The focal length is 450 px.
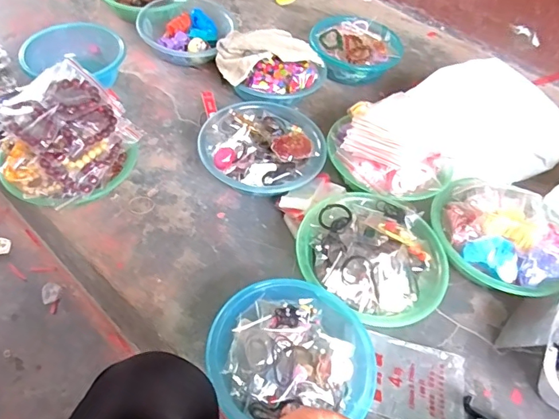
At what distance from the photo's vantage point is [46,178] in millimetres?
727

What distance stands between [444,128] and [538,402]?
20.18 inches

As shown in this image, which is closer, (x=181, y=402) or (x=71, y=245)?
(x=181, y=402)

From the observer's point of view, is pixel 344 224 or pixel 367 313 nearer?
pixel 367 313

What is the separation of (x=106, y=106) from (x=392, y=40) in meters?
0.748

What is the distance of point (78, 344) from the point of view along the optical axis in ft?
2.768

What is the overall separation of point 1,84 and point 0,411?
0.642 m

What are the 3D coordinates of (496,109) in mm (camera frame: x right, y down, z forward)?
(482, -225, 1060)

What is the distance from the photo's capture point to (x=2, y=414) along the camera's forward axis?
0.736m

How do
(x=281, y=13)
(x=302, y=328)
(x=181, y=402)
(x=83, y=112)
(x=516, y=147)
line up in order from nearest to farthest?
(x=181, y=402), (x=302, y=328), (x=83, y=112), (x=516, y=147), (x=281, y=13)

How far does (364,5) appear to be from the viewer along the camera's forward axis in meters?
1.446

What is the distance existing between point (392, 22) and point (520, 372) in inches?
40.71

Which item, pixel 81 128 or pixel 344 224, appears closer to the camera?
pixel 81 128

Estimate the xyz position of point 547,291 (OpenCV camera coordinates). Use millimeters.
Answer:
(417, 128, 753)

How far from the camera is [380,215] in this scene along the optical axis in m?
0.790

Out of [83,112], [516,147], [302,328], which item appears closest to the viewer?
[302,328]

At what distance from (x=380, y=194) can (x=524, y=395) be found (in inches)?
14.61

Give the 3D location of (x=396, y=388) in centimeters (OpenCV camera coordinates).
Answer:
(17.0, 26.4, 68.8)

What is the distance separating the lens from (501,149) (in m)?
0.999

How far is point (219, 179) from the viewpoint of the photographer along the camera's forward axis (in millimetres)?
836

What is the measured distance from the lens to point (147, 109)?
976 mm

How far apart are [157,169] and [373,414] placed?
0.566 m

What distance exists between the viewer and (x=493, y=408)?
0.693 m
